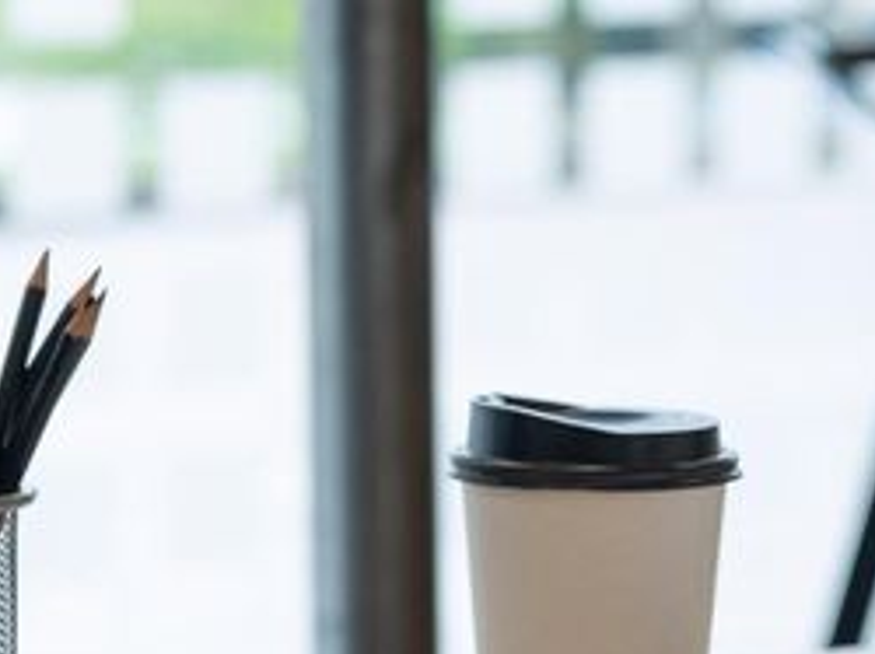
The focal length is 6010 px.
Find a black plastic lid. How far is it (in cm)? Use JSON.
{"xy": [589, 449], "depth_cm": 207.7}
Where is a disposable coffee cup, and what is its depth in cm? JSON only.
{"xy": [593, 599], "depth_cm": 208.9}
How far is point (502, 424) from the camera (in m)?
2.081
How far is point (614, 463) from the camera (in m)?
2.077
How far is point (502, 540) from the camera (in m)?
2.091
